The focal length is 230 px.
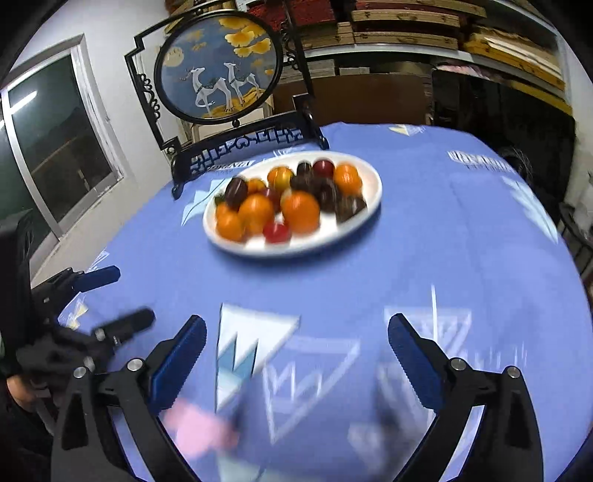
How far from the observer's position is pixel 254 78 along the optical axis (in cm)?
41.0

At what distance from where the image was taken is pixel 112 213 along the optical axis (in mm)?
1016

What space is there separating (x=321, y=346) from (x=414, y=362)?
11.3 centimetres

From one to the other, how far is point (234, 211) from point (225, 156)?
0.33 meters

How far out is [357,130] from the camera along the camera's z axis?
21.92 inches

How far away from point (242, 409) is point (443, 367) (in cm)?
15.9

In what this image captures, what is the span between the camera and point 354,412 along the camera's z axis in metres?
0.14

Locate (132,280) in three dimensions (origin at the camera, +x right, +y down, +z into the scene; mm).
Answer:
(-272, 46, 301)

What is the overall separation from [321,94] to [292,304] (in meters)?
1.22

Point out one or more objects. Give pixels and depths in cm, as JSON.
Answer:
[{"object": "blue patterned tablecloth", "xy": [478, 161], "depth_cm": 33.0}]

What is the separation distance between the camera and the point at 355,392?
0.15 meters

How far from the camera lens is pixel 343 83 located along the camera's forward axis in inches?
37.00

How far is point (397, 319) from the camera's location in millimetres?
102

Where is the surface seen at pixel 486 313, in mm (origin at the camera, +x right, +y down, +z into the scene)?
(177, 58, 155)

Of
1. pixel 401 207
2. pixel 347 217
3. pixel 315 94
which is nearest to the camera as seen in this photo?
pixel 347 217

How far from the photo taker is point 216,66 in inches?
14.51

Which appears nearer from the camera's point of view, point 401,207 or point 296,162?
point 401,207

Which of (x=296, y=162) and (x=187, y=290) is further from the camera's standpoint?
(x=296, y=162)
